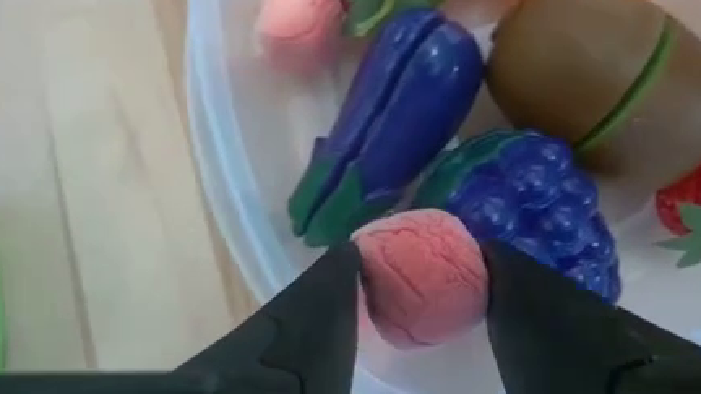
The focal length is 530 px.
**The pink fruit @ [421, 274] or the tupperware @ [224, 182]: which one is farther away from the camera? Use a full sentence.**
Of the pink fruit @ [421, 274] and the tupperware @ [224, 182], the more remote from the camera is the tupperware.

**Would you say the spot at pixel [47, 287] sits under 15 inches away from the camera?**
yes

**Let me know the depth of the spot at pixel [602, 333]. Use a full sentence.**
The spot at pixel [602, 333] has a depth from the camera of 2.6 inches.

**From the camera, how far is the spot at pixel [145, 38]? Use a full sentence.**
The spot at pixel [145, 38] appears at a camera distance of 7.3 inches.

**Along the viewing direction, how far away is the spot at pixel [197, 172]? Tell me briefly.**
The depth of the spot at pixel [197, 172] is 7.0 inches.

